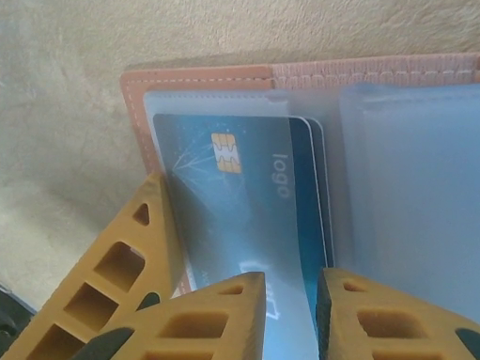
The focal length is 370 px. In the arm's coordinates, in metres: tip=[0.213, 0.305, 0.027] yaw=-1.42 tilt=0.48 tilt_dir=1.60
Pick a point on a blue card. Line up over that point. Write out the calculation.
Blue card: pixel (248, 202)
Spot straight below the gripper: (307, 269)
Offset right in the picture ~ -0.018 m
Offset up in the picture ~ 0.016 m
Picture right, in the arm's axes = (cos(yaw), sin(yaw)) = (cos(-1.42), sin(-1.42)) = (0.150, -0.989)
Picture up, in the arm's axes = (-sin(yaw), cos(yaw)) = (0.989, 0.150)
Move = offset right * picture right + offset up * picture up = -0.018 * (0.150, -0.989) + 0.016 * (0.989, 0.150) = (0.013, 0.020) m
Goal = tip + move = (0.213, 0.305) + (0.013, 0.020) = (0.226, 0.325) m
Length of the move = sqrt(0.013**2 + 0.020**2) = 0.024 m
Lined up to begin with (within 0.02 m)? 0.024 >= 0.02, so no
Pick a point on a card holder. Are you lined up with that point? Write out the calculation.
Card holder: pixel (369, 70)
Spot straight below the gripper: (307, 269)
Offset right in the picture ~ 0.011 m
Offset up in the picture ~ 0.053 m
Picture right, in the arm's axes = (cos(yaw), sin(yaw)) = (cos(-1.42), sin(-1.42)) = (0.150, -0.989)
Picture up, in the arm's axes = (-sin(yaw), cos(yaw)) = (0.989, 0.150)
Move = offset right * picture right + offset up * picture up = 0.011 * (0.150, -0.989) + 0.053 * (0.989, 0.150) = (0.054, -0.003) m
Goal = tip + move = (0.213, 0.305) + (0.054, -0.003) = (0.267, 0.302) m
Length of the move = sqrt(0.054**2 + (-0.003)**2) = 0.054 m
Lined up (within 0.02 m)? 0.054 >= 0.02, so no
